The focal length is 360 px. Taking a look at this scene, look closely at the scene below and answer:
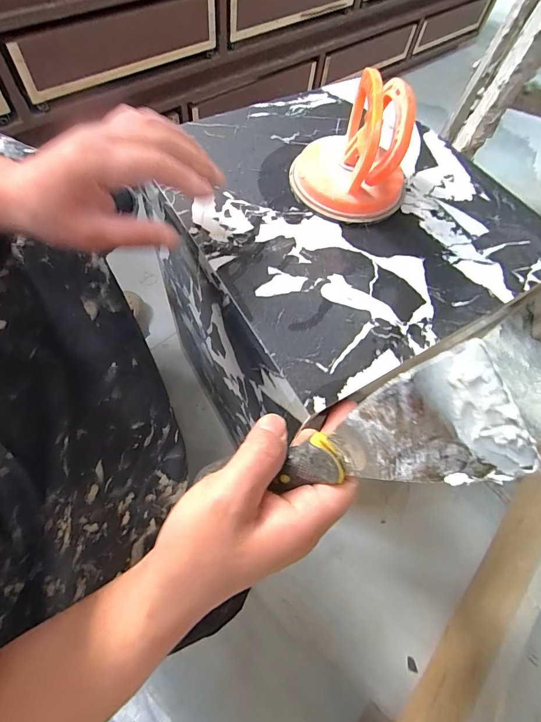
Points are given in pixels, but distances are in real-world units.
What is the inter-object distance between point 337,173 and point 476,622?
0.550m

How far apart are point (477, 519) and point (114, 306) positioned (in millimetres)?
716

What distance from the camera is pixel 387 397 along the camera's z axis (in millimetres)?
187

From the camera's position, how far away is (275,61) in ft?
3.196

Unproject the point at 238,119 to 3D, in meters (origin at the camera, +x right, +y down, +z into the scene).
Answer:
(-0.039, -0.283, 0.401)

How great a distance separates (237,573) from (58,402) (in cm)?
33.5

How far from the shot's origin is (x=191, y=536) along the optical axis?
18.6 centimetres

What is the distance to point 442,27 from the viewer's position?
124.9 cm

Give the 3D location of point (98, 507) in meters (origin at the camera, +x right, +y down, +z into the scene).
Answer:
(-0.207, 0.171, 0.430)

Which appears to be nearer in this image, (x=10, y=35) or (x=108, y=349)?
(x=108, y=349)

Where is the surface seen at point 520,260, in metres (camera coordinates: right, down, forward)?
(0.231, -0.096, 0.341)

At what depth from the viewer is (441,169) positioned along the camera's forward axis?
392 millimetres

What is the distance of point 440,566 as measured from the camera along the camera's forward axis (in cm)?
65.2

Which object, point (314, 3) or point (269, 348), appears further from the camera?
point (314, 3)

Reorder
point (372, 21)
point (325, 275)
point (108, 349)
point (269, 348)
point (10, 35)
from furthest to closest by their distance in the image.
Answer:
point (372, 21) > point (10, 35) > point (108, 349) > point (325, 275) > point (269, 348)

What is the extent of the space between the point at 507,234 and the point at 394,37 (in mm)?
1286

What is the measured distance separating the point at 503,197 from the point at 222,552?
0.427 metres

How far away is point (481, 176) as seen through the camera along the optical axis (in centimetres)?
39.0

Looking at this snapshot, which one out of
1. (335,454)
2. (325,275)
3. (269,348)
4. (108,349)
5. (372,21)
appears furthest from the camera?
(372,21)

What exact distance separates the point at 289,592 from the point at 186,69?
46.62 inches

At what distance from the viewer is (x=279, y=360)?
0.900 ft

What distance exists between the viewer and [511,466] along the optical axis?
183 mm

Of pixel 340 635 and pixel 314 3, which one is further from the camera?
pixel 314 3
